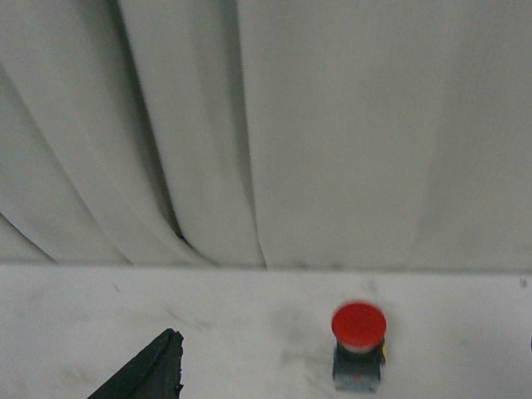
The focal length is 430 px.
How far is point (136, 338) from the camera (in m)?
0.38
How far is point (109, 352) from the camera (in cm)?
37.3
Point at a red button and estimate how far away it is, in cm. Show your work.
Pixel: (360, 325)
Endpoints: (333, 319), (384, 331)
Apparent size = √((384 − 333)² + (331 − 319)²) = 52 px
Physical size ≈ 3.5 cm
Depth = focal length × physical size ÷ apparent size = 430 × 3.5 ÷ 52 = 28.9 cm
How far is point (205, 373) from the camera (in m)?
0.35
